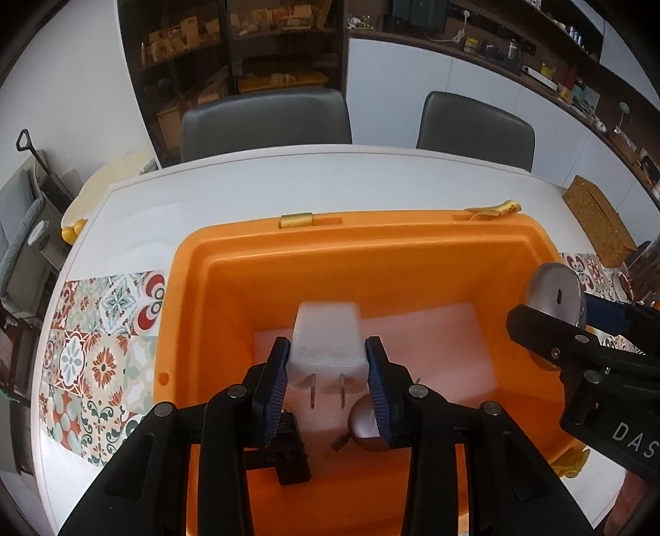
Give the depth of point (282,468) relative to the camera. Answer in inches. Around 6.4 in.
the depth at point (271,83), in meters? It's about 0.800 m away.
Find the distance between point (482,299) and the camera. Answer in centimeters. The camera is 24.9 cm from point (482,299).
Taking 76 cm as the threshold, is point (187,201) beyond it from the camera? no
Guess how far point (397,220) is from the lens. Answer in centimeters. 15.7 cm, roughly.
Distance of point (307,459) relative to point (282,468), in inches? Looks like 1.1 in.
